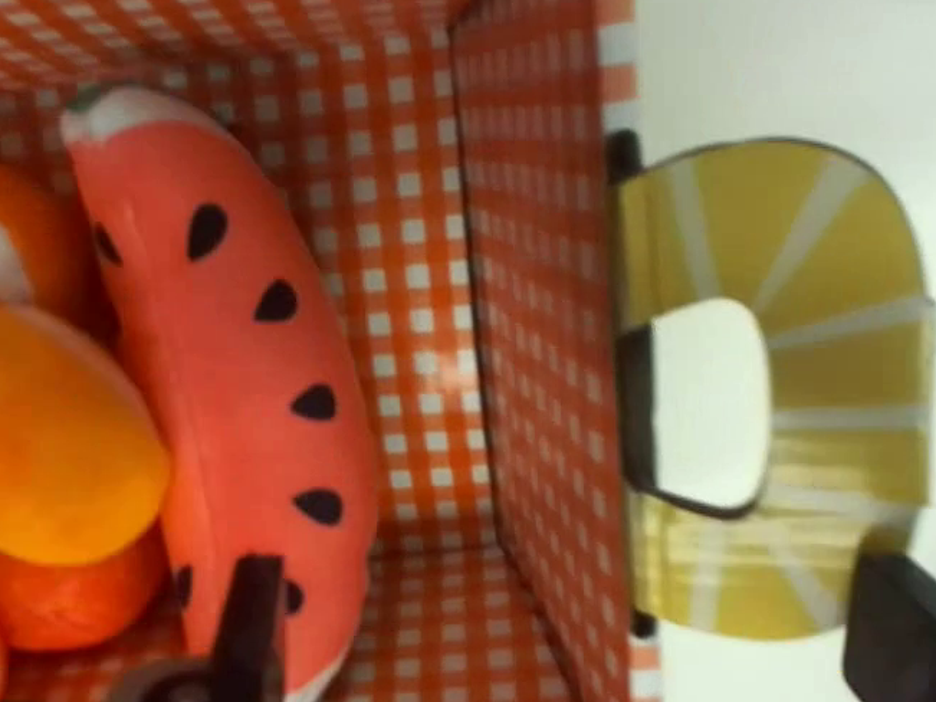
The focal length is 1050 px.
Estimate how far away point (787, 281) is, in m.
0.142
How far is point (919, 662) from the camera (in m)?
0.138
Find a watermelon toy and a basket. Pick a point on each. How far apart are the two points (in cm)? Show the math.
Watermelon toy: pixel (253, 409), depth: about 20.7 cm
Basket: pixel (541, 364), depth: about 19.5 cm
Offset across the image: about 5.5 cm
Depth offset = 20.7 - 19.5 = 1.2 cm
Total distance = sqrt(offset across the image^2 + depth offset^2) = sqrt(5.5^2 + 1.2^2) = 5.6 cm
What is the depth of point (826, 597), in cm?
15.8
